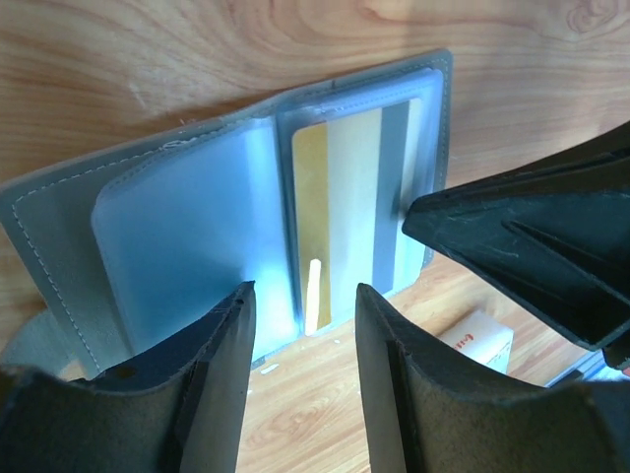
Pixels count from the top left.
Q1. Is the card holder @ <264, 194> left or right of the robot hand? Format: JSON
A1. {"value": "left"}

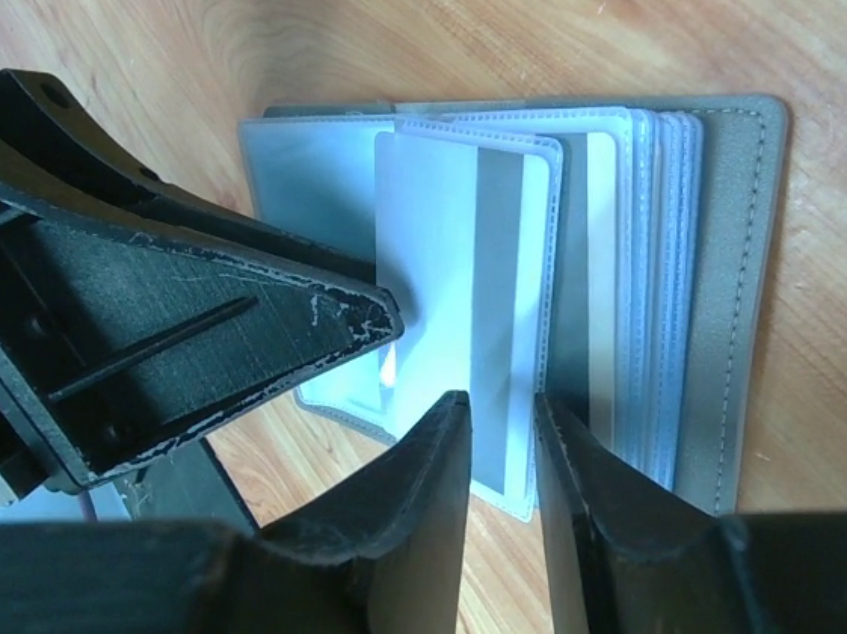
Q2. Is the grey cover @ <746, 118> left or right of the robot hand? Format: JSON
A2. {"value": "right"}

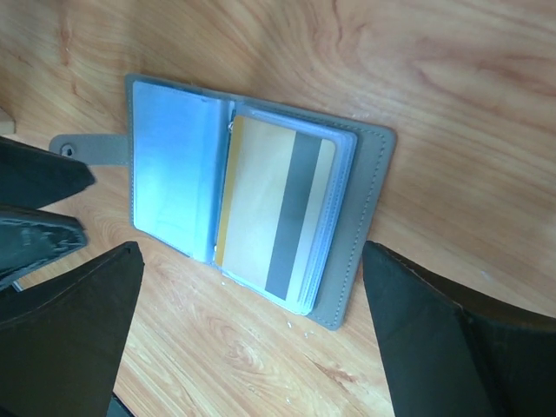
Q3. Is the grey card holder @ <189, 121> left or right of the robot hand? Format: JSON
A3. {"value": "left"}

